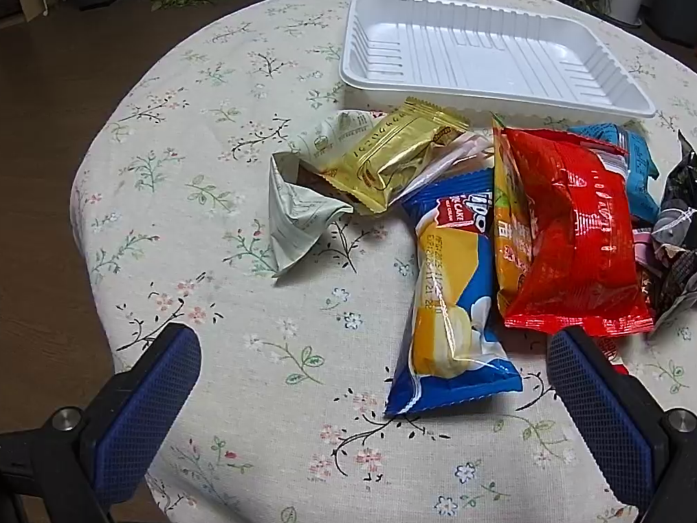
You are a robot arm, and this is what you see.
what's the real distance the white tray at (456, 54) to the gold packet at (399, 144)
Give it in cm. Roughly 22.2 centimetres.
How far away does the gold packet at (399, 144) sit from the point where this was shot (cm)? Roughly 25.6 centimetres.
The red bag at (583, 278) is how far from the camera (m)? Roughly 0.177 metres.
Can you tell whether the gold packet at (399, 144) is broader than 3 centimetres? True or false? True.
